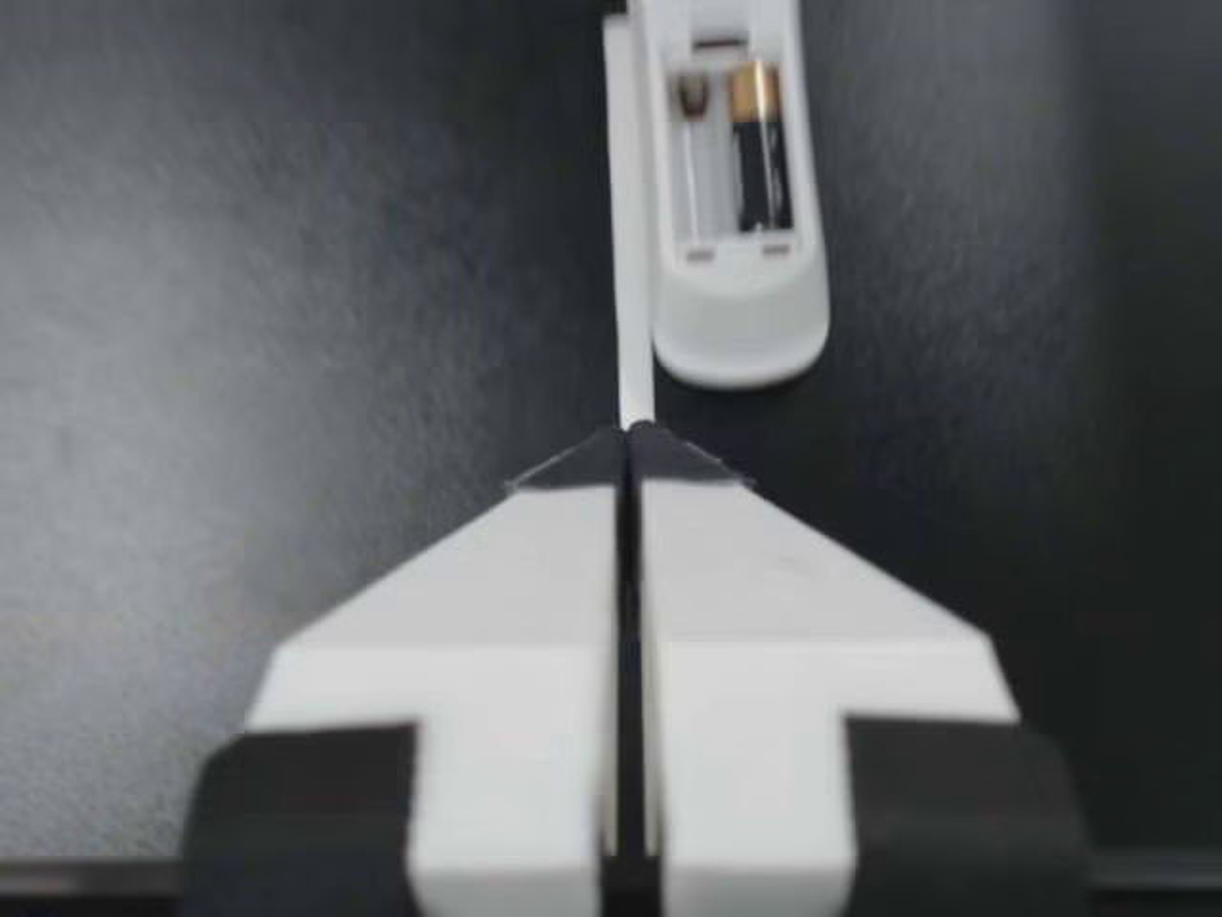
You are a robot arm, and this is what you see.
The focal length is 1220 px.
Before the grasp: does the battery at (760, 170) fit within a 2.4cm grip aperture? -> yes
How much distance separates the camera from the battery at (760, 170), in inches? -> approximately 12.5in
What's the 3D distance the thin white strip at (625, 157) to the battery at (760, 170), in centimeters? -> approximately 4.5cm
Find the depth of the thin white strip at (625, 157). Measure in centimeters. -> approximately 34.4cm
